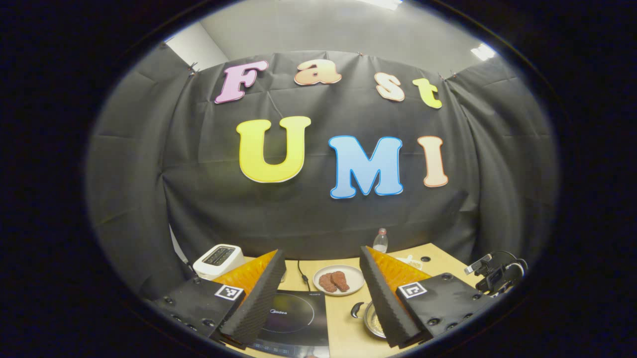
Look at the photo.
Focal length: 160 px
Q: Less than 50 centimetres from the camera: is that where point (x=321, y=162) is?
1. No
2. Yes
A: 1
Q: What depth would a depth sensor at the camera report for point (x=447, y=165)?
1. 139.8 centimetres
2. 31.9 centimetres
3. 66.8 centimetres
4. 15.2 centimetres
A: 3
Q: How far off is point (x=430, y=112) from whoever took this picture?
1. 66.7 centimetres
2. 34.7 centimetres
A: 1
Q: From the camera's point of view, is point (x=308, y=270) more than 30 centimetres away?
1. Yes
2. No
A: 1
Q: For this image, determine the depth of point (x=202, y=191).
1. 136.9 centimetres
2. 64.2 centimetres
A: 2
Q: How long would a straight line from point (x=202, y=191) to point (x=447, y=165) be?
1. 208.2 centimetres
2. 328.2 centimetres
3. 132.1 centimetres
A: 3
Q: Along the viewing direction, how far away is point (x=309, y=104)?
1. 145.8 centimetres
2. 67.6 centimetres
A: 2
